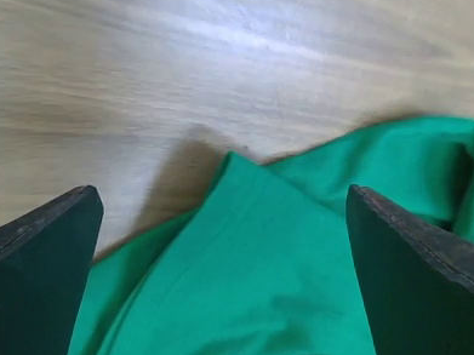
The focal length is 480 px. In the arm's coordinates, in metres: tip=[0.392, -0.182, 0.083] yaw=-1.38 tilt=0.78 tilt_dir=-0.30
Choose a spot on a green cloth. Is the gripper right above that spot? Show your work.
Green cloth: pixel (222, 319)
Going straight down, the gripper lands at: (162, 150)
Gap right in the image ≈ 0.029 m
Gap up in the image ≈ -0.093 m
Image right, in the arm's axes = (cos(yaw), sin(yaw)) = (cos(-1.38), sin(-1.38)) = (0.190, -0.982)
Image up, in the arm's axes = (-sin(yaw), cos(yaw)) = (0.982, 0.190)
Move = gap right × image right + gap up × image up = 0.029 × (0.190, -0.982) + (-0.093) × (0.982, 0.190) = (-0.086, -0.046) m
Goal = tip + move = (0.392, -0.182) + (-0.086, -0.046) = (0.306, -0.228) m
Length of the move = √((-0.086)² + (-0.046)²) = 0.098 m
Lined up (within 0.02 m)? 0.098 ≥ 0.02, so no
